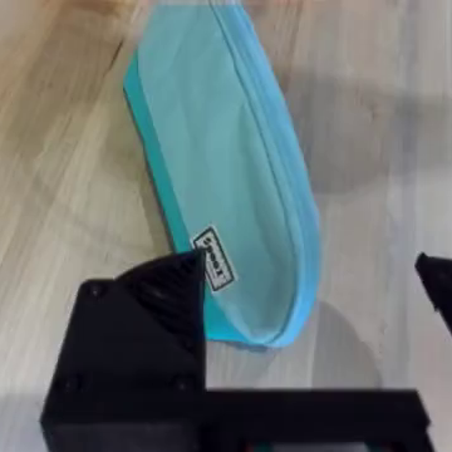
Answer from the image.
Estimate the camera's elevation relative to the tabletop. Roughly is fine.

281 millimeters.

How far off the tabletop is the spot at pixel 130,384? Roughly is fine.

193 millimeters.

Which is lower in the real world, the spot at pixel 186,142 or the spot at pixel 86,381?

The spot at pixel 186,142.

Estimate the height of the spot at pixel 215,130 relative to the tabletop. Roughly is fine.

90 millimeters.

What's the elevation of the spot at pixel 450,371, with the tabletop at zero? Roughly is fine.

0 millimeters.

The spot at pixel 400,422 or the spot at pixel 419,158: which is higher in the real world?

The spot at pixel 400,422.

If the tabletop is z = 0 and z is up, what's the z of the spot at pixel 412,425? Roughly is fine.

213 millimeters.

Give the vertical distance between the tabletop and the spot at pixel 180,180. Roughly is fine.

50 millimeters.

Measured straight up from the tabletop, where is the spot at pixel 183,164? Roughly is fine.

57 millimeters.

